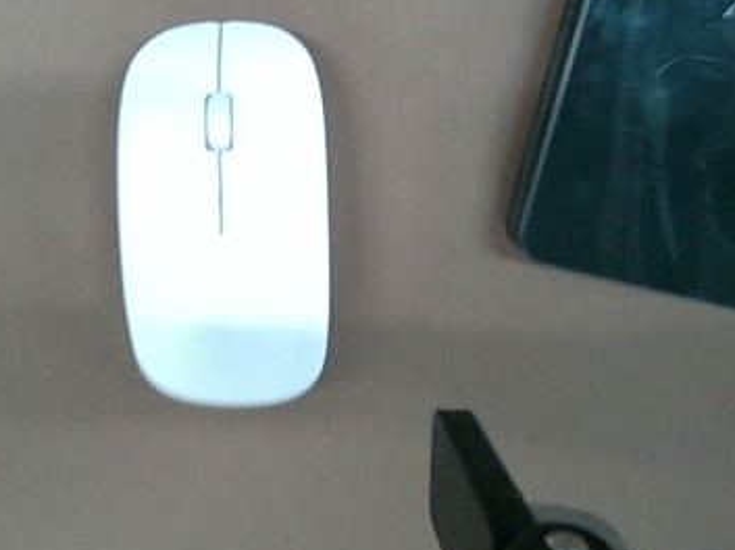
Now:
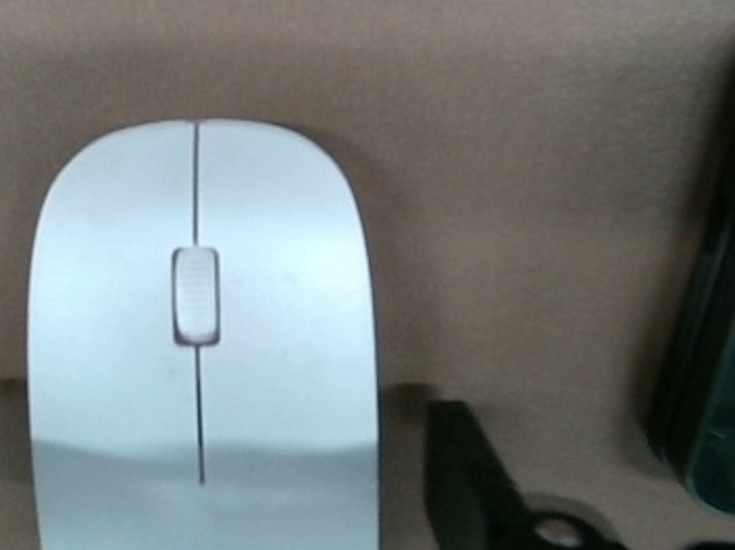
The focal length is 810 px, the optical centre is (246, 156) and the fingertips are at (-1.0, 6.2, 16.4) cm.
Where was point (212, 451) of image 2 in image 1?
[227, 216]
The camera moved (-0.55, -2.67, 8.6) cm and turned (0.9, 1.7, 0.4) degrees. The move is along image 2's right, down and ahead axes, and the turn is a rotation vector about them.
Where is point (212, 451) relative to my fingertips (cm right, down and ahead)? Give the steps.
Same point in image 1: (227, 216)
Lens distortion: small
Corrected for the turn = (227, 216) rotated by (-0.9, -1.7, -0.4) degrees = (203, 229)
Parallax in y = 229 - 451 = -222 px
Pixels from centre = 229 - 156 = 73 px
Depth = (focal length * move down - pixels from centre * move ahead) / parallax = (810 * (-2.67) - 73 * 8.6) / (-222) = (-2162.7 - 627.8) / (-222) = -2790.5 / (-222) = 12.6 cm
Right of the camera = (x - centre x) * depth / focal length = (212 - 246) * 12.6 / 810 = -0.5 cm
Down from the camera = (y - centre y) * depth / focal length = (451 - 156) * 12.6 / 810 = 4.6 cm
Offset = (right, down, depth) - fingertips = (-0.5, 4.6, 12.6) - (-1.0, 6.2, 16.4) = (0.5, -1.6, -3.8) cm
Between the fingers? no
